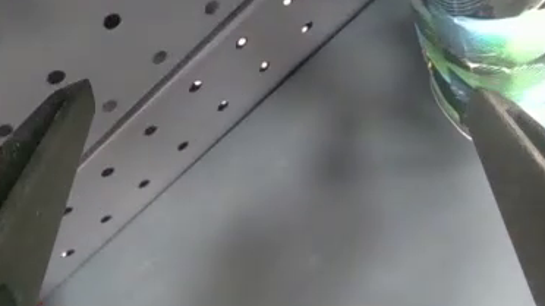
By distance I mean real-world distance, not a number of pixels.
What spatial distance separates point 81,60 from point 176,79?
0.040 meters

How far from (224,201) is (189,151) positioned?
1.09 inches

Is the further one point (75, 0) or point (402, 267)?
point (402, 267)

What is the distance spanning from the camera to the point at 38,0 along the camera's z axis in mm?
124

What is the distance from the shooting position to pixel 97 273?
229 mm

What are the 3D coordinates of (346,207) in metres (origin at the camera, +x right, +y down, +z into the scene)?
(0.030, 0.022, 0.198)

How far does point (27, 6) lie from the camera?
4.85 inches

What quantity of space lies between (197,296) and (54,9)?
133mm

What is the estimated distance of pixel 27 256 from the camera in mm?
89

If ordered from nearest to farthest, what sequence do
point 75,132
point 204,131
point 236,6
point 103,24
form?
point 75,132, point 103,24, point 236,6, point 204,131

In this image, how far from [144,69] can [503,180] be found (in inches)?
4.58

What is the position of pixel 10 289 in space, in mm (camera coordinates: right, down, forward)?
(-46, 24, 82)

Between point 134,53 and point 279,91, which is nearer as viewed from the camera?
point 134,53

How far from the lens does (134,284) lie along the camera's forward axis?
0.221 meters

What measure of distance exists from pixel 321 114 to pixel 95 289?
134 millimetres

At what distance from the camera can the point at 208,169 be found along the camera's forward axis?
22.3 cm

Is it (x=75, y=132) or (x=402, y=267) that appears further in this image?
(x=402, y=267)

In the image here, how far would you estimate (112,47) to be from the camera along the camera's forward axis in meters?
0.150

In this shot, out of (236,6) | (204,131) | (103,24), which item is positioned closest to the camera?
(103,24)

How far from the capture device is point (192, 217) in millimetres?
220

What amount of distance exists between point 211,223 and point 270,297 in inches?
1.64

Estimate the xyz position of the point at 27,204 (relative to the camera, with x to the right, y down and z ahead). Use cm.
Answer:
(-4.6, 1.0, 8.7)

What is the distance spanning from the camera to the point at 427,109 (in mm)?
197
